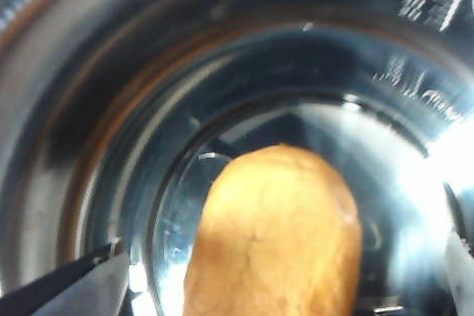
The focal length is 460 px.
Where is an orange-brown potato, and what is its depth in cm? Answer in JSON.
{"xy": [273, 268], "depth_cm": 12.8}
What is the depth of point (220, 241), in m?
0.133
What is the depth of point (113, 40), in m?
0.158
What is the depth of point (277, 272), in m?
0.127
